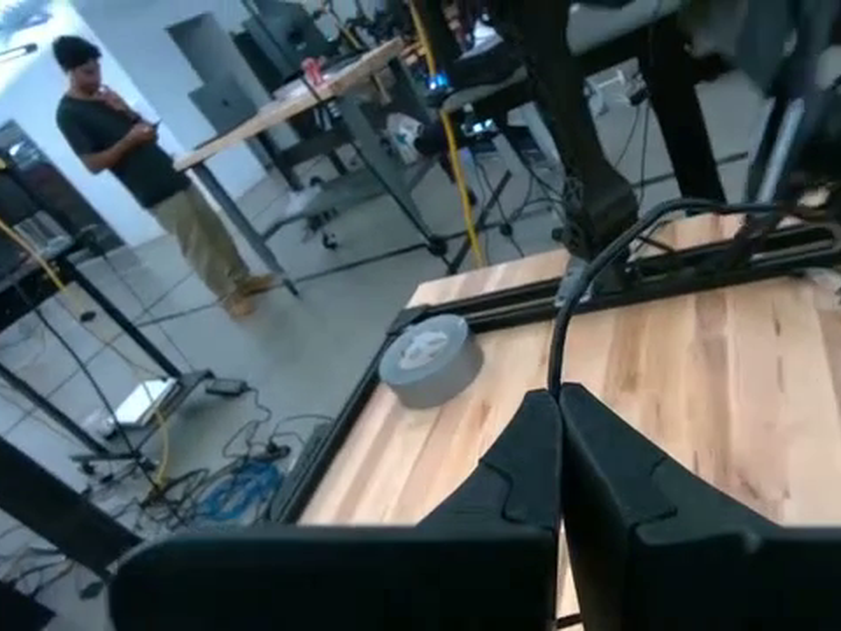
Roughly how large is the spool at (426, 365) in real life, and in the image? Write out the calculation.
True size ≈ 12.3 cm
Edges: (396, 392), (468, 330)
Size in the image = √((468 − 396)² + (392 − 330)²) = 95 px
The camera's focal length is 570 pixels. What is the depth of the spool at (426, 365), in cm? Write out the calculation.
Depth = focal length × true size ÷ size in the image = 570 × 12.3 ÷ 95 = 73.8 cm
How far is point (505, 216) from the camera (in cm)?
296.0
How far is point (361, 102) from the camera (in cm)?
295.3
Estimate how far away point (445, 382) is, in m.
0.730
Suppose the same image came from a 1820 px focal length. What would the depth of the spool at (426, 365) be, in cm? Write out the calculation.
Depth = focal length × true size ÷ size in the image = 1820 × 12.3 ÷ 95 = 235.6 cm
